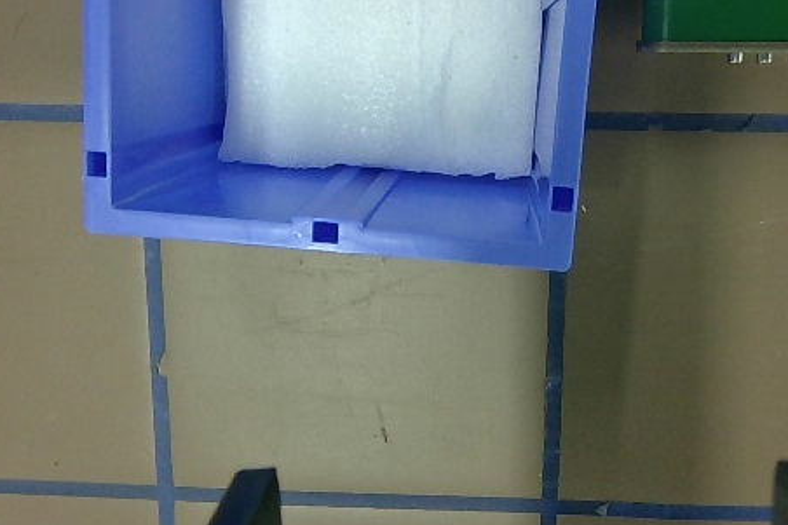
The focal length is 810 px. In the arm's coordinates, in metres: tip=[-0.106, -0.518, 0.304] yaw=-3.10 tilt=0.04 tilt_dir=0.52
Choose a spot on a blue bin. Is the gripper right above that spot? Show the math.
Blue bin: at (157, 180)
Where the gripper would land: (502, 224)
Gap right in the picture ≈ -0.155 m
Gap up in the picture ≈ 0.040 m
Picture right, in the arm's axes = (cos(yaw), sin(yaw)) = (cos(-3.10), sin(-3.10)) = (-0.999, -0.042)
Picture up, in the arm's axes = (-sin(yaw), cos(yaw)) = (0.042, -0.999)
Move = gap right × picture right + gap up × picture up = -0.155 × (-0.999, -0.042) + 0.040 × (0.042, -0.999) = (0.157, -0.033) m
Goal = tip + move = (-0.106, -0.518) + (0.157, -0.033) = (0.051, -0.551) m
Length of the move = √(0.157² + (-0.033)²) = 0.160 m
Lined up (within 0.02 m)? 0.160 ≥ 0.02, so no
